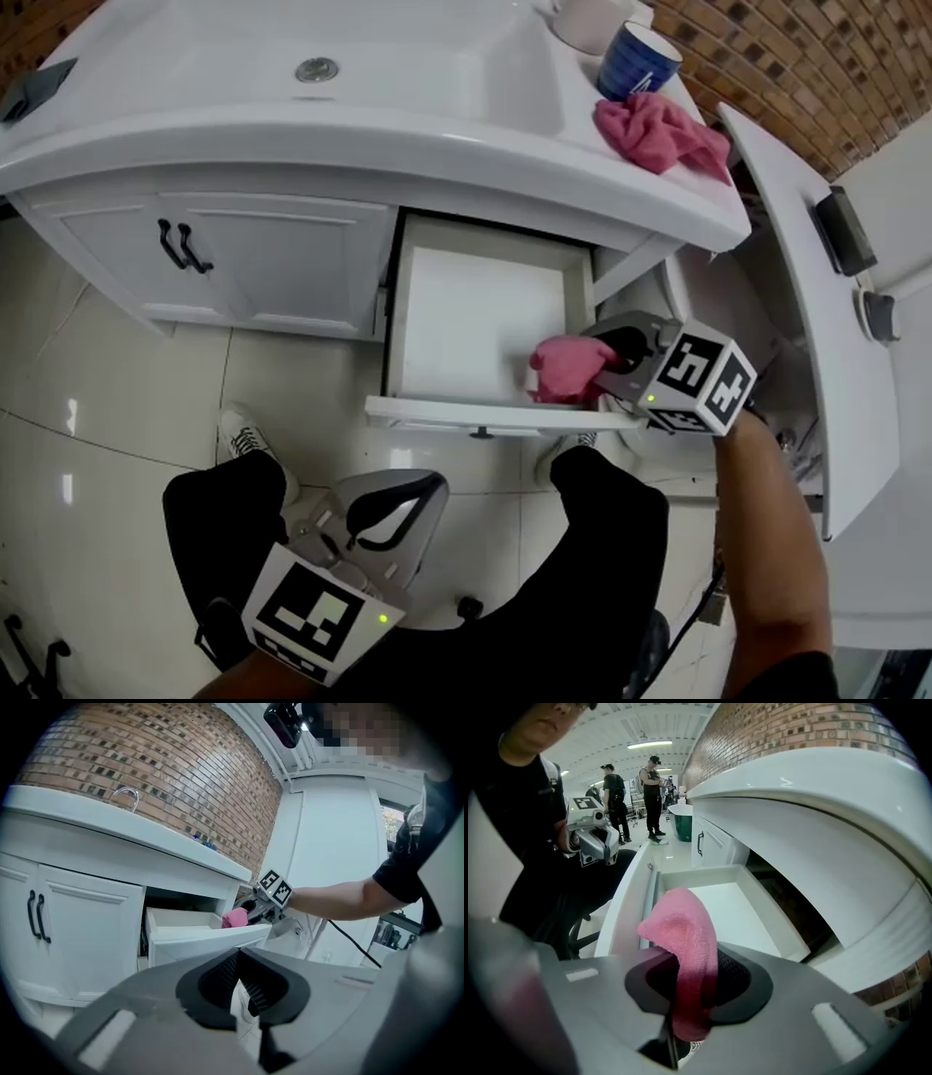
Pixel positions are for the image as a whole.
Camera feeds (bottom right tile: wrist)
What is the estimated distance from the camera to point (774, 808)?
119mm

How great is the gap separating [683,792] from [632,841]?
2.94 meters

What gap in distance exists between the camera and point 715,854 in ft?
1.29

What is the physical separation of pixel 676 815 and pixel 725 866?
2036 mm

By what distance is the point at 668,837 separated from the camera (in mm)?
2288

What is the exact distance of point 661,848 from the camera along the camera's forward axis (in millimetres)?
1856

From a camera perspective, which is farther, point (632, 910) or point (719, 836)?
point (719, 836)

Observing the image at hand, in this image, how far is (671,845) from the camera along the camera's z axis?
196.0 centimetres

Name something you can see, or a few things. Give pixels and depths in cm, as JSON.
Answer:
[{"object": "cloth", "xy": [686, 958], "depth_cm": 6.3}, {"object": "drawer", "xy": [714, 907], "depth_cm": 25.6}]

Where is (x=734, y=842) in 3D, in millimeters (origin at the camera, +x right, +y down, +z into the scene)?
(90, -117, 270)

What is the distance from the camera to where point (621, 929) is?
0.282ft

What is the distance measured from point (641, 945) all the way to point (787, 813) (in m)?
0.25

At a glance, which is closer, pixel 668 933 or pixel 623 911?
pixel 668 933

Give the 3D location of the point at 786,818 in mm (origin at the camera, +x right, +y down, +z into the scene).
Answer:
(110, -88, 105)

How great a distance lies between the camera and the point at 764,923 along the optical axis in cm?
21.6

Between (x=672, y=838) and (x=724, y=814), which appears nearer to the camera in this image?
(x=724, y=814)

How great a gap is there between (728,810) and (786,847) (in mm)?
201

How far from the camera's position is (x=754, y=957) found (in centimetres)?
6.3
